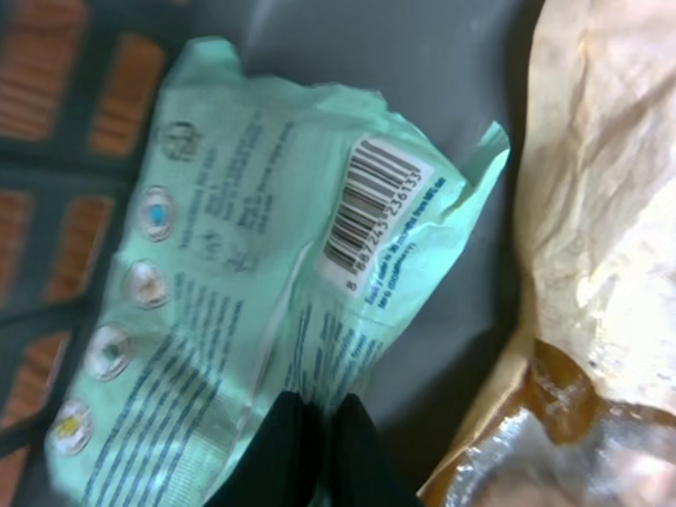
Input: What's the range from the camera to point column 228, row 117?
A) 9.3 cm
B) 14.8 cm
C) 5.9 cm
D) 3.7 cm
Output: A)
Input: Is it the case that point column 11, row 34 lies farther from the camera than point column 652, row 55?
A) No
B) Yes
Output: A)
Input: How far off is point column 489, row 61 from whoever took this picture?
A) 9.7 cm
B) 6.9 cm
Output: A)
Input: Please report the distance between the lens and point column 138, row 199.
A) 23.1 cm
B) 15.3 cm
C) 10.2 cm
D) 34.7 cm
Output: C)
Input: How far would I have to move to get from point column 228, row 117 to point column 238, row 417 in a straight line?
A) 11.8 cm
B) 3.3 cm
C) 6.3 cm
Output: C)
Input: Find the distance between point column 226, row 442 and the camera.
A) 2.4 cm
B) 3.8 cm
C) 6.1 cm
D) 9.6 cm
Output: D)
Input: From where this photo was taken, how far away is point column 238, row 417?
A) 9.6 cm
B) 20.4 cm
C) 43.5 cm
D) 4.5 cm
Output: A)
